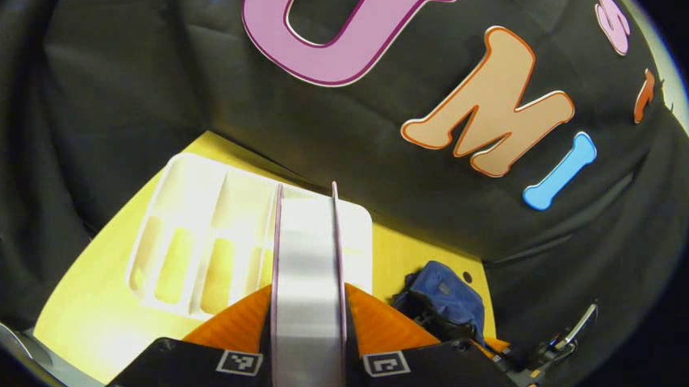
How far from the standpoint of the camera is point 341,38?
1.005ft

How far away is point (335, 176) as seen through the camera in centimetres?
60.7

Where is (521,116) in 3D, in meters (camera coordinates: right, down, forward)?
(0.355, -0.160, 0.401)

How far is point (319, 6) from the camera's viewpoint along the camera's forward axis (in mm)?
296

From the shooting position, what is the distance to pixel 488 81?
0.342m

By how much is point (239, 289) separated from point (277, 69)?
1.487ft

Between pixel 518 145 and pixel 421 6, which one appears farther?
pixel 518 145

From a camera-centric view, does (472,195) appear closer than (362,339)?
No

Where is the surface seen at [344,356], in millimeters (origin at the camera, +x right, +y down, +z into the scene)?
(2, 74, 84)

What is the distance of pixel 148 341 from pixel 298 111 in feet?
1.795

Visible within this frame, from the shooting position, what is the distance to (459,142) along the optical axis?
46.8 centimetres

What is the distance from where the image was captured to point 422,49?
0.327 meters

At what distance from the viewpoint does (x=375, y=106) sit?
42.8 centimetres

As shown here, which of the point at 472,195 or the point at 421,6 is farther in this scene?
the point at 472,195

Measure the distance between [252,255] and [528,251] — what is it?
2.907 ft

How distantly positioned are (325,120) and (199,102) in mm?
308

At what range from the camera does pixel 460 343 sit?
0.071m
